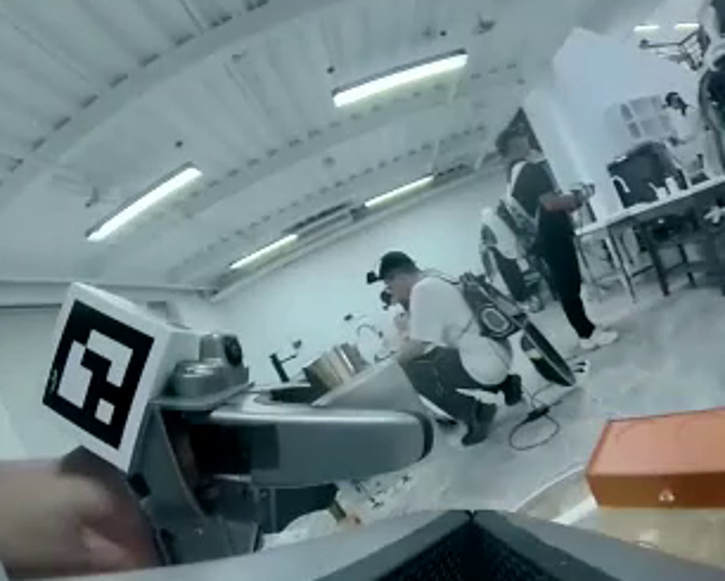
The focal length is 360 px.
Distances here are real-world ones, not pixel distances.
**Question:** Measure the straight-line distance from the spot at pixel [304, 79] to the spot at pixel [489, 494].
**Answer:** Somewhere around 332.2 cm.

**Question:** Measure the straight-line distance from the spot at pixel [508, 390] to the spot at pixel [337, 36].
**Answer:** Somewhere around 284.5 cm.

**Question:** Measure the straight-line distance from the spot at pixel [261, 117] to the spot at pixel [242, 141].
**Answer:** Somewhere around 35.5 cm.

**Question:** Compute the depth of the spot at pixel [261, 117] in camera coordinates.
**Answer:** Its depth is about 328.1 cm.

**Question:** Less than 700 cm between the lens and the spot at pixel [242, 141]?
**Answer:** yep

